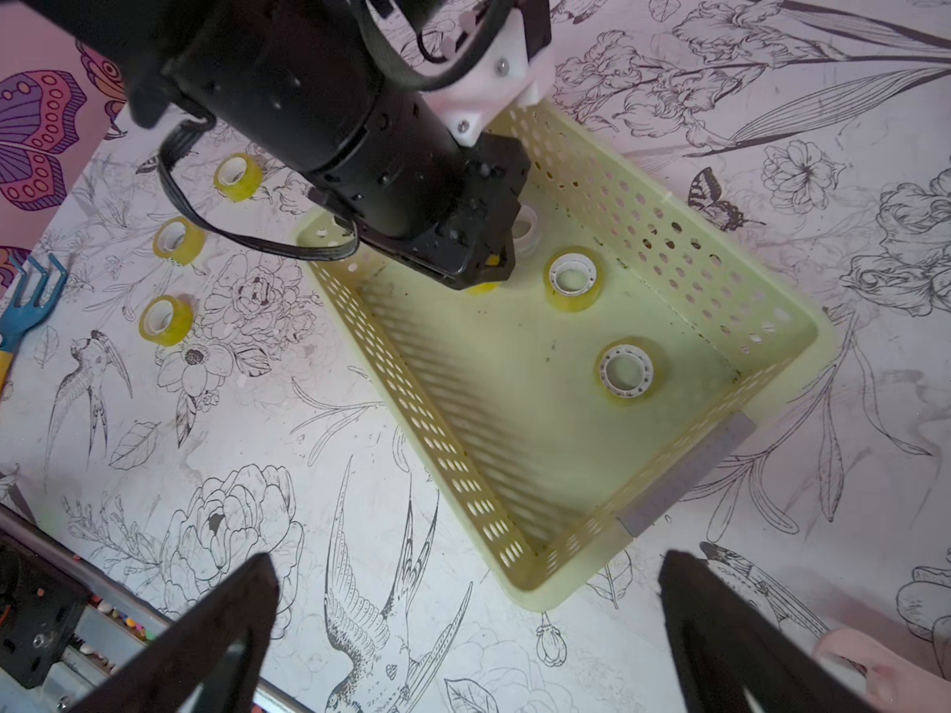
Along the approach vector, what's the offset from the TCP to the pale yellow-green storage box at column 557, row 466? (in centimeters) Approx. 16.2cm
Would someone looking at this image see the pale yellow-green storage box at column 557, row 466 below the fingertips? No
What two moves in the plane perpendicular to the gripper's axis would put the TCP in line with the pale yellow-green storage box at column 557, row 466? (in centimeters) Right by 6.1cm, down by 11.1cm
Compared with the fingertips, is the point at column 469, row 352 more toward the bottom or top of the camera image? Top
